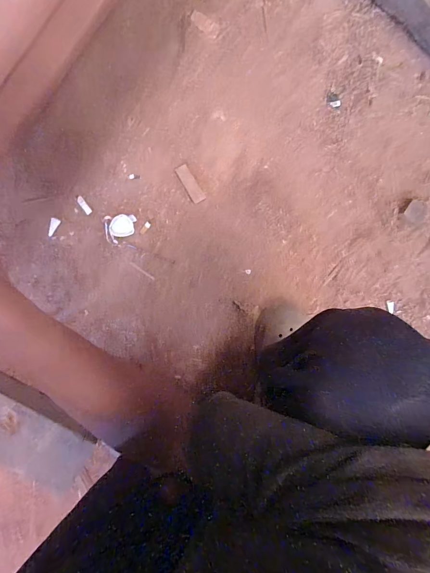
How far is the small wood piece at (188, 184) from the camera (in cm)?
60.0
